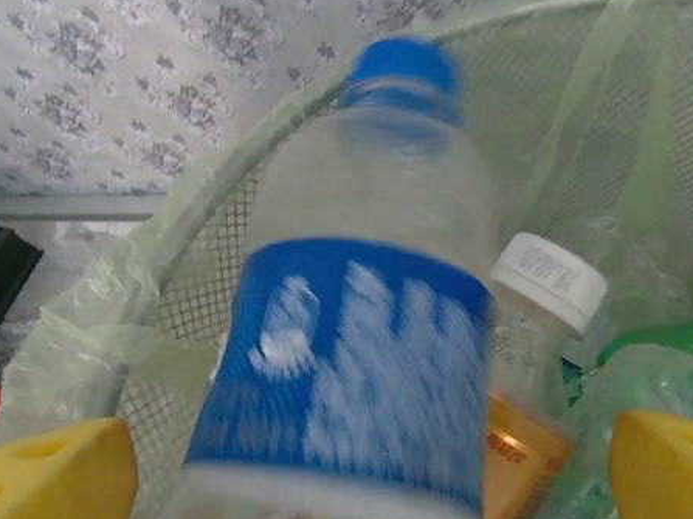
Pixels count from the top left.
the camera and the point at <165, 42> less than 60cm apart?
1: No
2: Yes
2
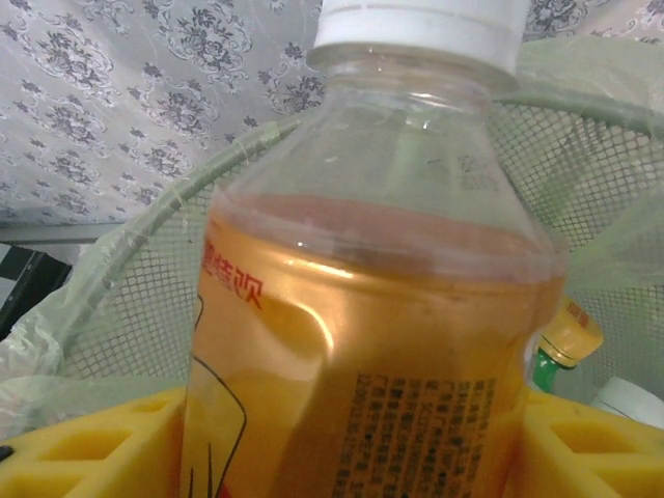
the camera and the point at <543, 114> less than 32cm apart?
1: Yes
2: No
1
